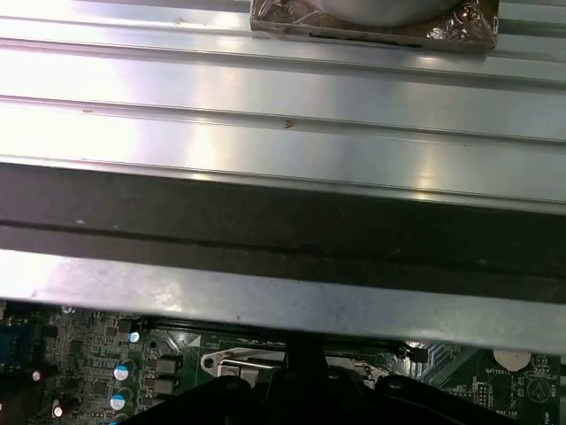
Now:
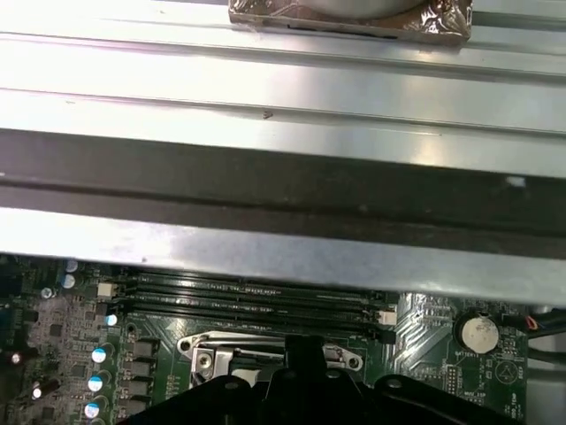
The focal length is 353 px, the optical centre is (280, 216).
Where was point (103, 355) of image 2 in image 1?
[125, 373]
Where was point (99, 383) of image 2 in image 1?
[121, 402]
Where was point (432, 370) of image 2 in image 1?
[463, 388]
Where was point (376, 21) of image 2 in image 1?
[400, 29]
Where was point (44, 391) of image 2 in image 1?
[65, 410]
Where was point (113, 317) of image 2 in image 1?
[136, 334]
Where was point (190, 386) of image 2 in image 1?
hidden
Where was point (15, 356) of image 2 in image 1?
[35, 374]
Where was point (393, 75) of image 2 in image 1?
[416, 84]
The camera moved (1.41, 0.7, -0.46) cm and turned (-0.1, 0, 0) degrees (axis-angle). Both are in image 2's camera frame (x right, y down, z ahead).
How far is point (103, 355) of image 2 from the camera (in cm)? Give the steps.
Match in image 1: (125, 373)
Lens distortion: small
With the camera's turn undone = (125, 373) rotated by (0.1, 0, 0) degrees = (125, 372)
Parallax in x = 125 − 103 = 22 px
Pixels from centre = 125 − 280 = -155 px
Depth = (focal length × move right − pixels from centre × move ahead) ÷ parallax = (353 × 1.41 − (-155) × (-0.46)) ÷ 22 = (497.73 − 71.3) ÷ 22 = 426.43 ÷ 22 = 19.4 cm
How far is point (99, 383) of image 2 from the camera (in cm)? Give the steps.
Match in image 1: (121, 402)
Lens distortion: small
With the camera's turn undone = (121, 402) rotated by (0.1, 0, 0) degrees = (121, 401)
Parallax in x = 121 − 99 = 22 px
Pixels from centre = 121 − 280 = -159 px
Depth = (focal length × move right − pixels from centre × move ahead) ÷ parallax = (353 × 1.41 − (-159) × (-0.46)) ÷ 22 = (497.73 − 73.14) ÷ 22 = 424.59 ÷ 22 = 19.3 cm
